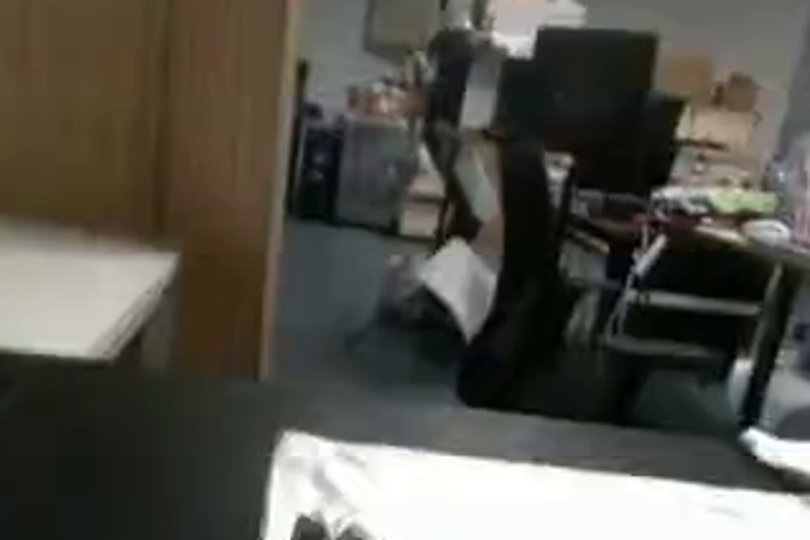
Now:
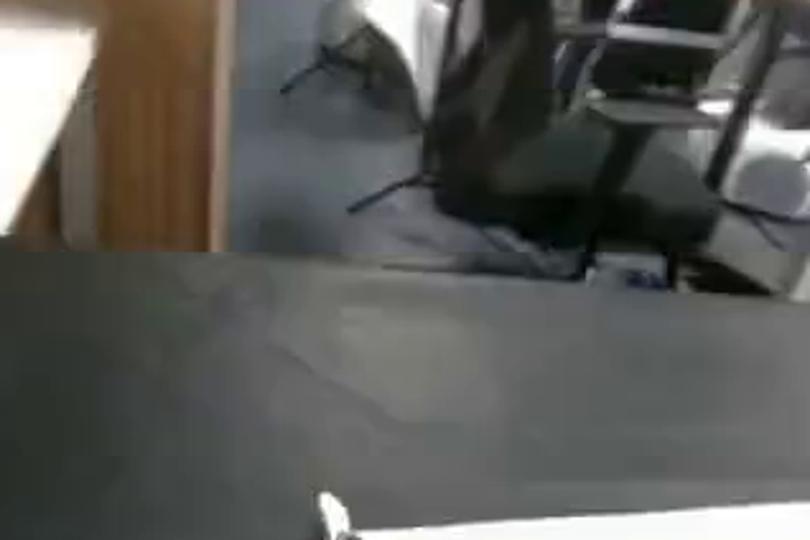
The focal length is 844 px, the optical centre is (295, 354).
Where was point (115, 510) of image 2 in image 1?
[151, 490]
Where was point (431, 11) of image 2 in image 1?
[483, 279]
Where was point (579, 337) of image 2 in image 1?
[496, 438]
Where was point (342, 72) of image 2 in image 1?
[401, 330]
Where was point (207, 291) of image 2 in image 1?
[232, 397]
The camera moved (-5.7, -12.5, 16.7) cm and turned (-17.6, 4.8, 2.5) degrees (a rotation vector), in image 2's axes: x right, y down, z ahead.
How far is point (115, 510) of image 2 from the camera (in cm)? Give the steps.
Same point in image 1: (151, 490)
Lens distortion: small
Corrected for the turn = (151, 490) rotated by (17.6, -4.8, -2.5) degrees = (78, 237)
Shift in y = 237 - 510 = -273 px
Pixels from centre = 237 - 354 = -117 px
Depth = (focal length * move down - pixels from centre * move ahead) / shift = (844 * (-12.5) - (-117) * 16.7) / (-273) = (-10550 - (-1953.9)) / (-273) = -8596.1 / (-273) = 31.5 cm
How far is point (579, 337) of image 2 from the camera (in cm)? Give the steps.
Same point in image 1: (496, 438)
Lens distortion: small
Corrected for the turn = (496, 438) rotated by (17.6, -4.8, -2.5) degrees = (423, 169)
Shift in y = 169 - 337 = -168 px
Pixels from centre = 169 - 354 = -185 px
Depth = (focal length * move down - pixels from centre * move ahead) / shift = (844 * (-12.5) - (-185) * 16.7) / (-168) = (-10550 - (-3089.5)) / (-168) = -7460.5 / (-168) = 44.4 cm
